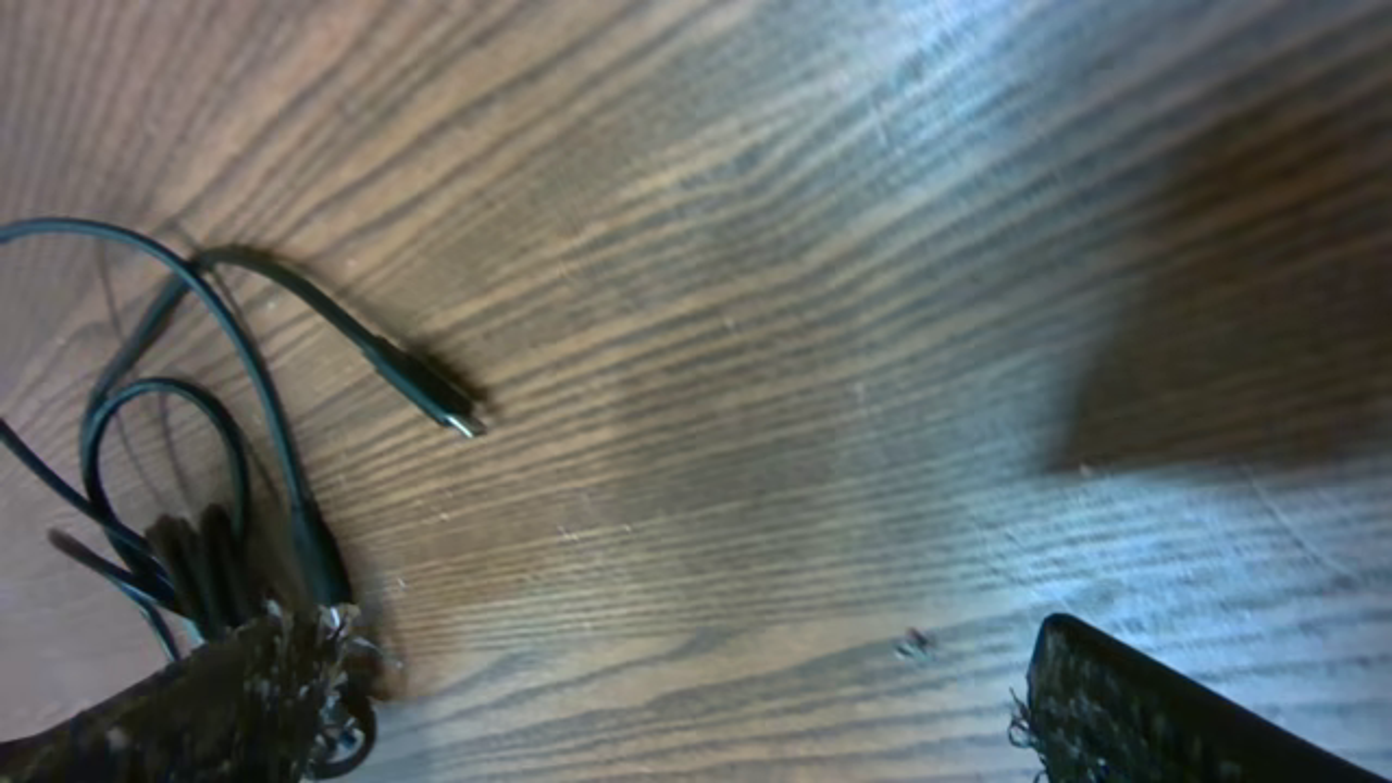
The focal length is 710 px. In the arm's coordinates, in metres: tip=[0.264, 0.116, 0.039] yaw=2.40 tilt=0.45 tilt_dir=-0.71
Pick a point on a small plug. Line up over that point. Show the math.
Small plug: pixel (442, 401)
Spot straight below the gripper: (806, 468)
Gap right in the picture ≈ -0.091 m
Gap up in the picture ≈ -0.005 m, after correcting for the viewing angle (in raw pixels, the point is above the landing spot)
Picture right, in the arm's axes = (cos(yaw), sin(yaw)) = (cos(2.40), sin(2.40)) = (-0.737, 0.675)
Picture up, in the arm's axes = (-sin(yaw), cos(yaw)) = (-0.675, -0.737)
Move = gap right × picture right + gap up × picture up = -0.091 × (-0.737, 0.675) + (-0.005) × (-0.675, -0.737) = (0.070, -0.058) m
Target = tip + move = (0.264, 0.116) + (0.070, -0.058) = (0.334, 0.058) m
Distance to move = √(0.070² + (-0.058)²) = 0.091 m
Lined up to begin with (within 0.02 m)? 0.091 ≥ 0.02, so no
